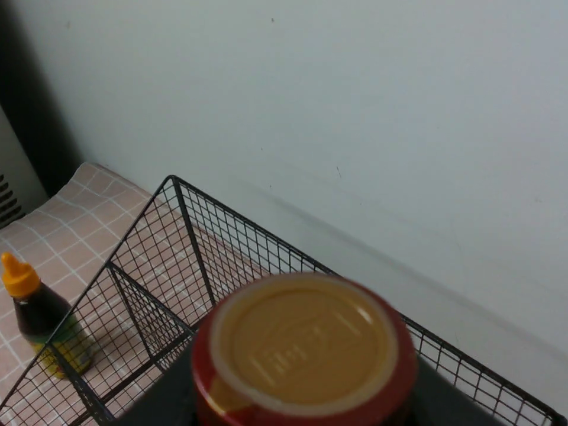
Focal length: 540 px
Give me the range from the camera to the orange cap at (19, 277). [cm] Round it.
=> 52
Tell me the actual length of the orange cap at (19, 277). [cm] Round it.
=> 5
